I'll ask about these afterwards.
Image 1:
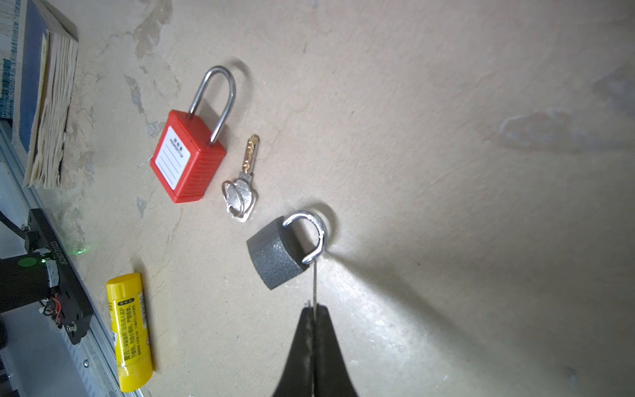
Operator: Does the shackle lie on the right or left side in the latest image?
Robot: left
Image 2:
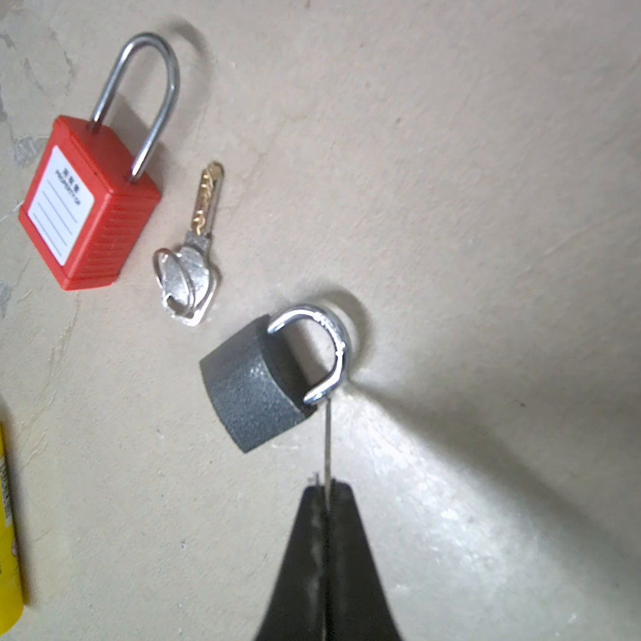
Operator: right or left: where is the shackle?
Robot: left
